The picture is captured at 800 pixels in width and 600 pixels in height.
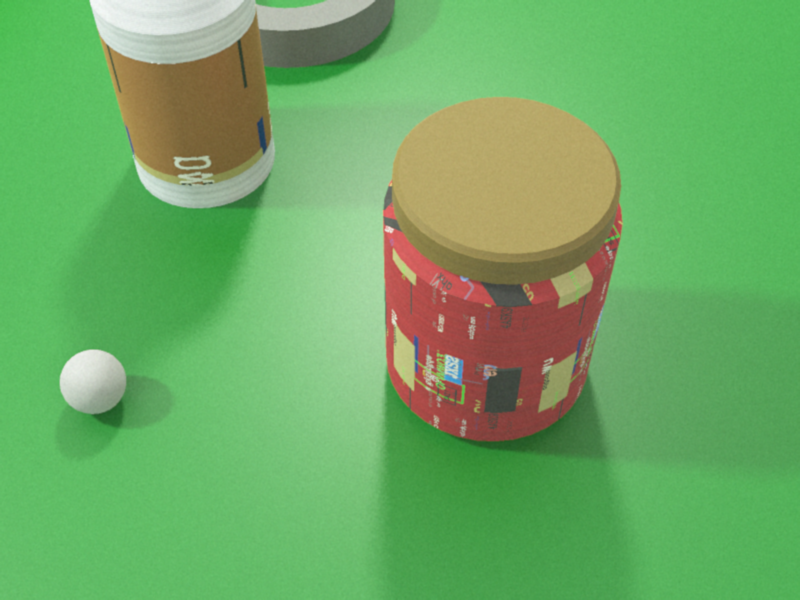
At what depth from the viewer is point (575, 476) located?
0.412 meters

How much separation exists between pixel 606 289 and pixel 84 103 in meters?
0.300

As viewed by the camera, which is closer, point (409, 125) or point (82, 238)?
point (82, 238)

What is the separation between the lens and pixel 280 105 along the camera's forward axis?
54.0 cm

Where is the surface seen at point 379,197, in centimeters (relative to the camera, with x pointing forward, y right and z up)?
(50.1, -1.0, 4.8)

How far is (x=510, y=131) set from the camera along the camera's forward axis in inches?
14.44

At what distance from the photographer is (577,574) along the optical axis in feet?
1.271

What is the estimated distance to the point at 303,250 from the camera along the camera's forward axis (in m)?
0.481

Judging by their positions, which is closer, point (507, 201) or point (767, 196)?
point (507, 201)

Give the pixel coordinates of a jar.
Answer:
(497, 264)

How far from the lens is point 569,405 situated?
42.0 cm

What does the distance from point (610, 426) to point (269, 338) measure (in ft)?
0.477

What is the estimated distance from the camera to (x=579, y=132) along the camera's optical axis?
36.6 cm

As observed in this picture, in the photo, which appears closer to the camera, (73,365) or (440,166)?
(440,166)

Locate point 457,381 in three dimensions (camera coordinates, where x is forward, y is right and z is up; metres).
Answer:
(0.386, 0.021, -0.029)

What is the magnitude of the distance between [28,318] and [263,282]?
0.101 m

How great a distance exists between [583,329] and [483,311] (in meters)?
0.046

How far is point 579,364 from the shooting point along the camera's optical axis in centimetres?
39.8
